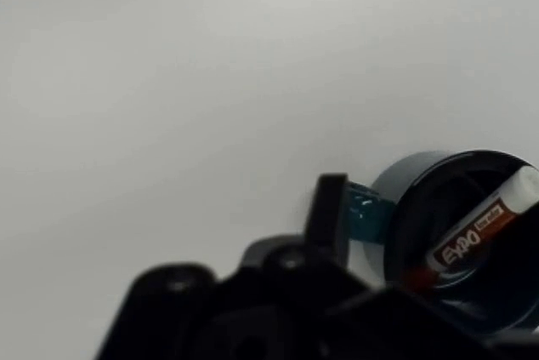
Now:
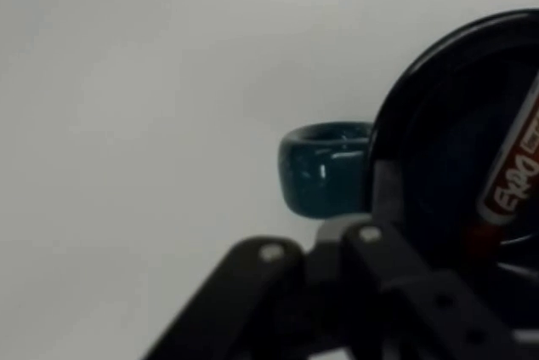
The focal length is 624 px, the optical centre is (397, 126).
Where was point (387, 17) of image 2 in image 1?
[415, 125]
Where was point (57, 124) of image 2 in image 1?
[170, 134]
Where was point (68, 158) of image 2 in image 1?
[170, 160]
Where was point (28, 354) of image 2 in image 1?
[85, 299]
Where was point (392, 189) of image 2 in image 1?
on the gripper
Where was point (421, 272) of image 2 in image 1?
on the gripper
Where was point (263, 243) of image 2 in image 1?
on the gripper
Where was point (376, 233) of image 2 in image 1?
on the gripper
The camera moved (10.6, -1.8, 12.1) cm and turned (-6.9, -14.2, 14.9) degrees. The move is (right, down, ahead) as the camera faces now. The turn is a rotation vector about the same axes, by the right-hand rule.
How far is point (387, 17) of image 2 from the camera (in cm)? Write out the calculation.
In image 1: (415, 125)
Lens distortion: small
Without the rotation = (415, 125) rotated by (6.9, 14.2, -14.9) degrees = (562, 23)
Parallax in x = 562 − 387 = 175 px
Pixels from centre = 562 − 397 = 165 px
Depth = (focal length × move right − pixels from centre × move ahead) / parallax = (624 × 10.6 − 165 × 12.1) / 175 = (6614.4 − 1996.5) / 175 = 4617.9 / 175 = 26.4 cm
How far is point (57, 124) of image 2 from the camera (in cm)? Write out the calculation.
In image 1: (170, 134)
Lens distortion: small
Without the rotation = (170, 134) rotated by (6.9, 14.2, -14.9) degrees = (332, 96)
Parallax in x = 332 − 57 = 275 px
Pixels from centre = 332 − 397 = -65 px
Depth = (focal length × move right − pixels from centre × move ahead) / parallax = (624 × 10.6 − (-65) × 12.1) / 275 = (6614.4 − (-786.5)) / 275 = 7400.9 / 275 = 26.9 cm
